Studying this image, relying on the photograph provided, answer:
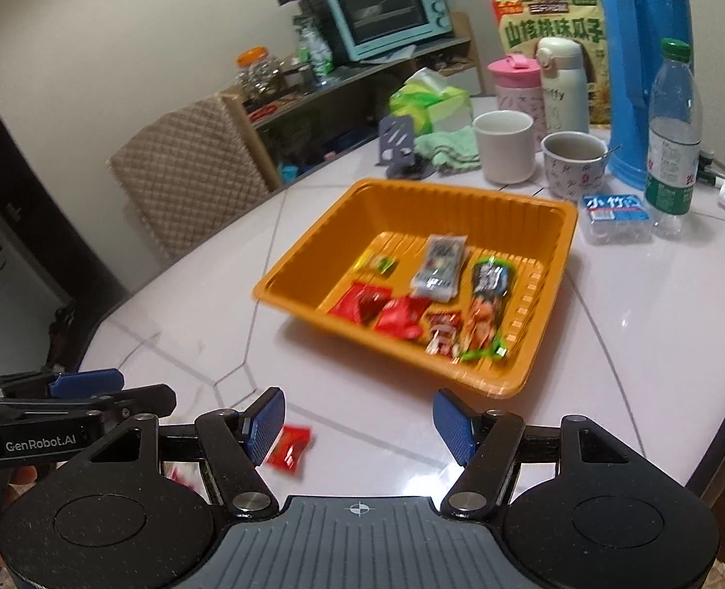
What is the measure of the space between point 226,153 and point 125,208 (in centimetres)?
51.9

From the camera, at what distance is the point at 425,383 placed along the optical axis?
12.53 inches

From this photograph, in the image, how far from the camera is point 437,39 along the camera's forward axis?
3.723ft

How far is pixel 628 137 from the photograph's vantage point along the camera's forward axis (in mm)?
358

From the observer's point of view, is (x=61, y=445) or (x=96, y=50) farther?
(x=96, y=50)

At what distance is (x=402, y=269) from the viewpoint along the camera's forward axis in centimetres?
42.0

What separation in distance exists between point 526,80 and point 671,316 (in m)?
0.375

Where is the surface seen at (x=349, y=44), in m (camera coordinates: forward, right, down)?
(1.019, -0.042, -0.834)

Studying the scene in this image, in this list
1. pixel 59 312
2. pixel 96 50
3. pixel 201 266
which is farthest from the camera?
pixel 59 312

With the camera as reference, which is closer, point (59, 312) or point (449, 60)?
point (449, 60)

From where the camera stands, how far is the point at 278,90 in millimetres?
1107

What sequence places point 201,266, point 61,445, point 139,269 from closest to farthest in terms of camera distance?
point 61,445 → point 201,266 → point 139,269

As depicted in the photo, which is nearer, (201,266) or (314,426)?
(314,426)

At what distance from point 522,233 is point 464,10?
3.992 ft

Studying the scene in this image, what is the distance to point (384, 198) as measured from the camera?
44.9 cm

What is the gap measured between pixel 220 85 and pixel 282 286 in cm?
117.4

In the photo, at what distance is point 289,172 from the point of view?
116.6 cm

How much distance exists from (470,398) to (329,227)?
24.9cm

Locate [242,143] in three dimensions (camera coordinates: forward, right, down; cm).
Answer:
(109.5, -39.1, -49.9)

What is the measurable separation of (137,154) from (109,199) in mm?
340

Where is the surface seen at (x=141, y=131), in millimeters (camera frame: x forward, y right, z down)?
(939, -702, -528)

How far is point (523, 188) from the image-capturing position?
0.459 metres

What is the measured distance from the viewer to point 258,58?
103.6 centimetres
